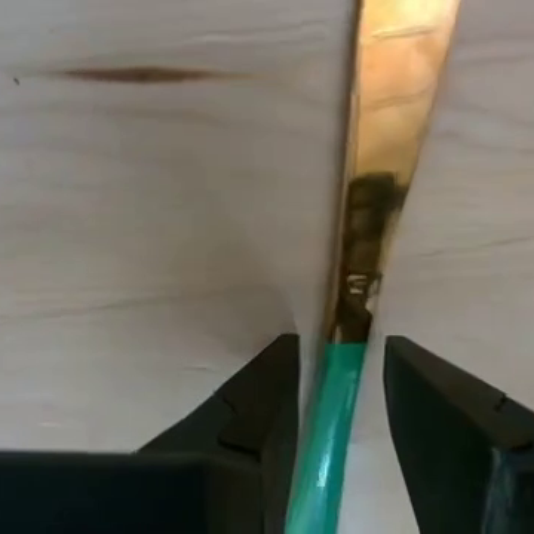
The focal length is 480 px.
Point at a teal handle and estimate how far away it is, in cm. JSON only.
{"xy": [322, 459], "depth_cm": 11.5}
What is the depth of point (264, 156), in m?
0.093
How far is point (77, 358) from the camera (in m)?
0.102
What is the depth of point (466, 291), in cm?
11.2
